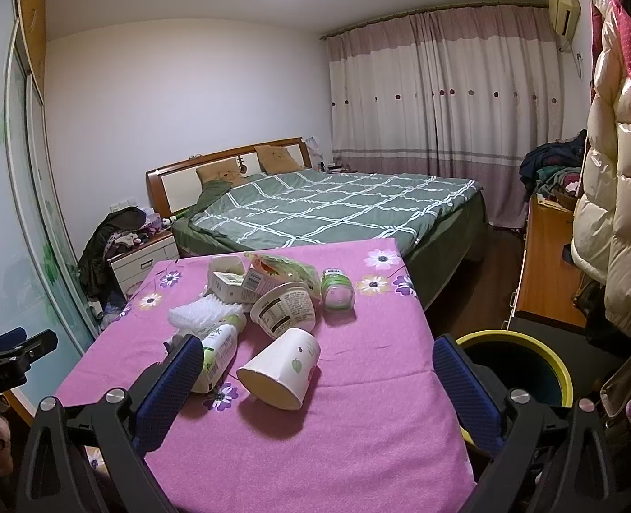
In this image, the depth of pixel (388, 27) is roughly two thousand four hundred twelve millimetres.
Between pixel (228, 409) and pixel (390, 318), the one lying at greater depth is pixel (390, 318).
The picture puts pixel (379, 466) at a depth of two hundred millimetres.
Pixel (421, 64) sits two thousand four hundred nineteen millimetres from the camera.
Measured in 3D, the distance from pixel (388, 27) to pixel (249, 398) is three thousand seven hundred forty-eight millimetres.
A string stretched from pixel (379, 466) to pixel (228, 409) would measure one hundred eighty-five millimetres.
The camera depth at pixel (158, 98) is one thousand nine hundred seventy-one millimetres.
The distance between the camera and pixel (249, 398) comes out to two hundred ninety-nine millimetres.
